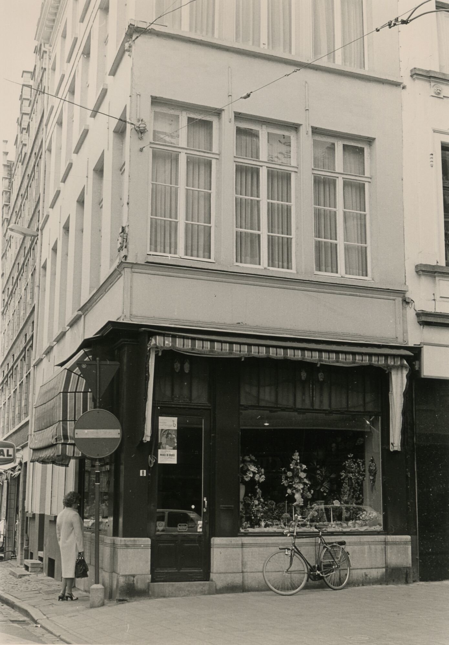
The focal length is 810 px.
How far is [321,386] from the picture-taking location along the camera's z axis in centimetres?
1374

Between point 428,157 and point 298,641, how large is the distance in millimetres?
9552

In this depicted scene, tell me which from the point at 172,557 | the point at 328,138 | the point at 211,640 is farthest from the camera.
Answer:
the point at 328,138

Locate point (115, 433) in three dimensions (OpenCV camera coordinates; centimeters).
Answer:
(-152, 155, 1123)

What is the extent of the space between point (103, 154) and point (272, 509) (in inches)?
288

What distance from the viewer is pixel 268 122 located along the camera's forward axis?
14.2m

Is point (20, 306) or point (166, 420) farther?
point (20, 306)

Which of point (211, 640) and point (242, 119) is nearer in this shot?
point (211, 640)

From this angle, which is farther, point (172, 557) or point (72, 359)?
point (72, 359)

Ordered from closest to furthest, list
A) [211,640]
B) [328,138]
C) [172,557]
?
1. [211,640]
2. [172,557]
3. [328,138]

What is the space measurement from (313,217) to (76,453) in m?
5.77

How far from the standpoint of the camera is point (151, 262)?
12.8 meters

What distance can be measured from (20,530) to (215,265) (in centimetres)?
1296

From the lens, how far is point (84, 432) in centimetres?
1109

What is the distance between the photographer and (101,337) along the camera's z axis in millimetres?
12820

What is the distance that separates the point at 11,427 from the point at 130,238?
22204 mm

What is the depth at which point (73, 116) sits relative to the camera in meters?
20.1

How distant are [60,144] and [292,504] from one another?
44.0ft

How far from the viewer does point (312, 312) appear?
13.8 meters

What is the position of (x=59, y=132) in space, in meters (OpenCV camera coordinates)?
(-4.65, -5.39, 22.81)

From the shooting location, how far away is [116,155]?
14375 mm

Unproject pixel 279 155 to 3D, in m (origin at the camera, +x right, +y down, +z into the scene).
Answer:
(0.98, -2.97, 14.30)

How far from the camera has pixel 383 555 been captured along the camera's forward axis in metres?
13.4
